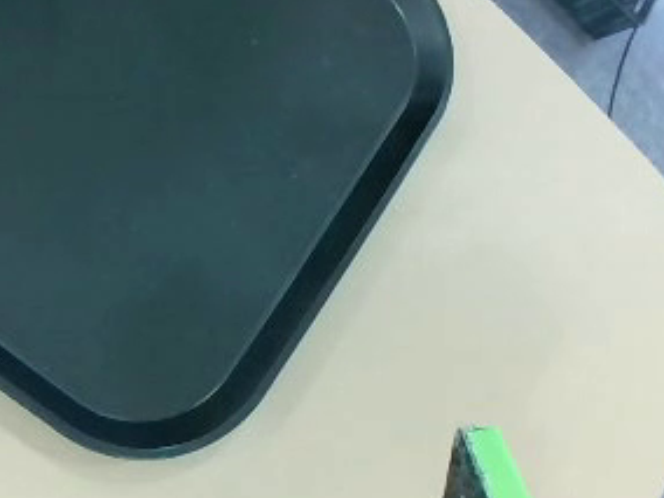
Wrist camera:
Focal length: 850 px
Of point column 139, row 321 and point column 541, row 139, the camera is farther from point column 541, row 139.
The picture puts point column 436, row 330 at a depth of 15.6 inches.
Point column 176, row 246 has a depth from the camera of 13.5 inches.
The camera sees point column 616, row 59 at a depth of 64.3 inches.
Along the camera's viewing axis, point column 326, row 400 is 14.6 inches out.
